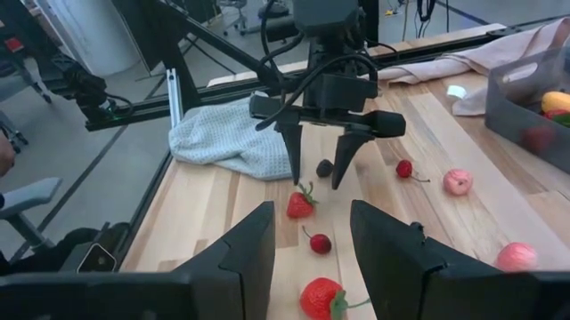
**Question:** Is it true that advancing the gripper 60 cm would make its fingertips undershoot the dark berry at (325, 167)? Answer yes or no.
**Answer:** no

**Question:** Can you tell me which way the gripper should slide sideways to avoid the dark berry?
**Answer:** left

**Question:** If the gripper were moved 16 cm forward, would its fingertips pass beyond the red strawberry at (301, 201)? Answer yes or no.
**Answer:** no

